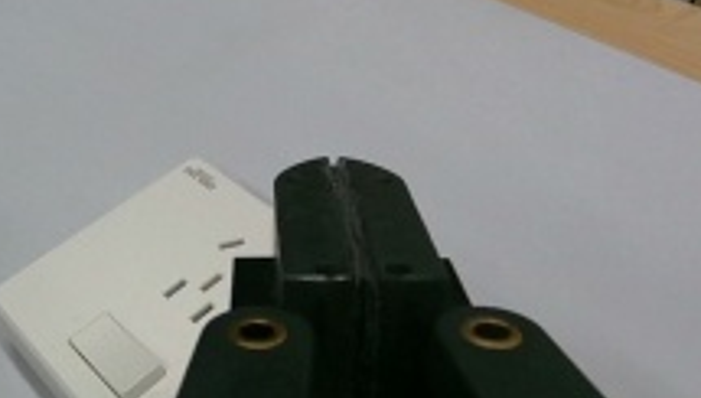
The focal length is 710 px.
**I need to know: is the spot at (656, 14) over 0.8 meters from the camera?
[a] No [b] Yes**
[a]

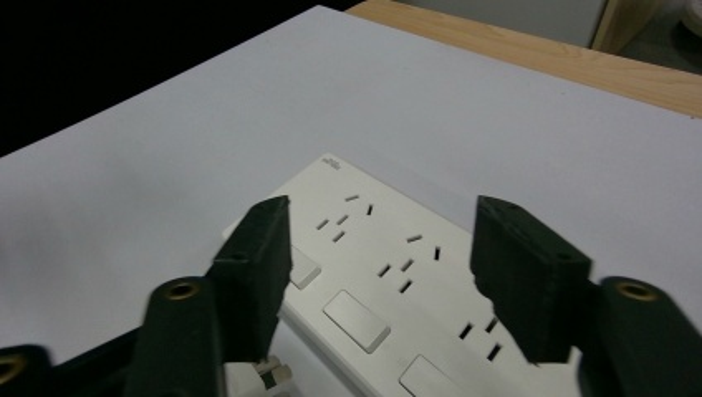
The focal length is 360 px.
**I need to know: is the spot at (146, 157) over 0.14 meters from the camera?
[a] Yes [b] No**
[a]

